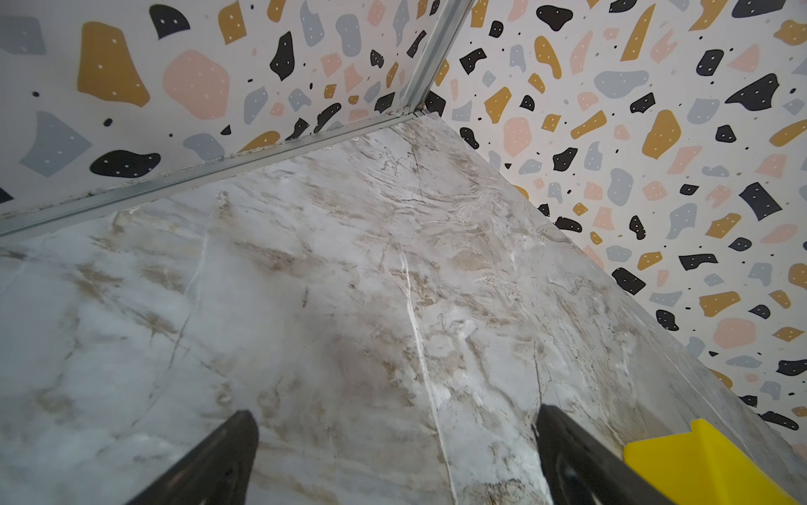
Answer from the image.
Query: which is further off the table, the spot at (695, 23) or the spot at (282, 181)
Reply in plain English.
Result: Of the spot at (695, 23) and the spot at (282, 181), the spot at (695, 23) is higher.
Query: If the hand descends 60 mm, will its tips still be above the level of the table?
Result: Yes
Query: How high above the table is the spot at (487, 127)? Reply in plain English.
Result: The spot at (487, 127) is 24 mm above the table.
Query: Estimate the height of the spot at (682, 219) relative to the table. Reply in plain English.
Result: Measured up from the table, the spot at (682, 219) is at 116 mm.
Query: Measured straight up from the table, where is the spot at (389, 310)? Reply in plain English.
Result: The spot at (389, 310) is 0 mm above the table.
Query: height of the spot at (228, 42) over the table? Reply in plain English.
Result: The spot at (228, 42) is 61 mm above the table.
